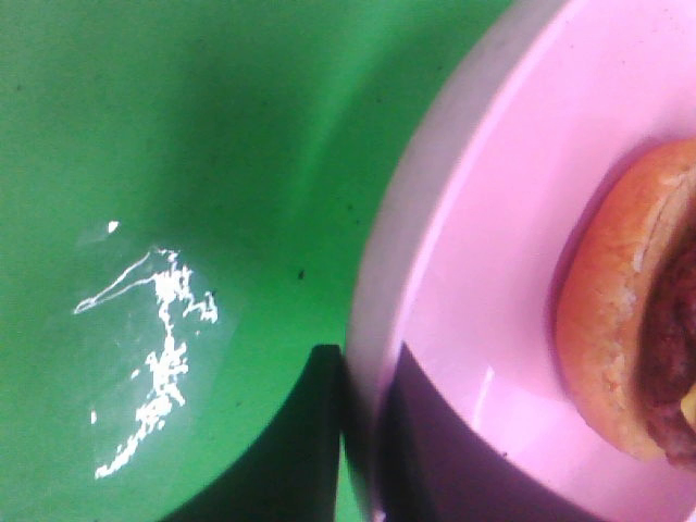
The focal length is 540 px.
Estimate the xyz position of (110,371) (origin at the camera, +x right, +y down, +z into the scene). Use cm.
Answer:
(-7.7, 4.2, 17.8)

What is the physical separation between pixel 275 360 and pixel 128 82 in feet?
0.359

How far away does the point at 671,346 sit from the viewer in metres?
0.150

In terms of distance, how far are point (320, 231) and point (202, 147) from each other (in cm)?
5.2

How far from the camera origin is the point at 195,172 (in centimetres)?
17.1

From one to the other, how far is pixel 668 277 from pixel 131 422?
17.5cm

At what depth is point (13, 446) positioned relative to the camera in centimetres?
17.2

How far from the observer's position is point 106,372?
0.583 feet

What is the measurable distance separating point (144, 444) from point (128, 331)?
0.145 ft

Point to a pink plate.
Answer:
(489, 250)

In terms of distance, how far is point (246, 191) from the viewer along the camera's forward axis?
181 millimetres

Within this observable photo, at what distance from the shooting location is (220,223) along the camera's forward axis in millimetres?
180

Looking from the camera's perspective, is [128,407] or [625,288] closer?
[625,288]

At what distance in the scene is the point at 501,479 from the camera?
0.231 ft

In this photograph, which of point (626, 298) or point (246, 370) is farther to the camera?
point (246, 370)

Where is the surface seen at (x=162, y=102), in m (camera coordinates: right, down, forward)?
(-0.055, -0.041, 0.161)

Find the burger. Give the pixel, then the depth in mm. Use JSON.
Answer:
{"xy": [625, 326], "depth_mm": 152}

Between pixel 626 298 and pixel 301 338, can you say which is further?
pixel 301 338

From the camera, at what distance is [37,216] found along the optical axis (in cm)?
15.5
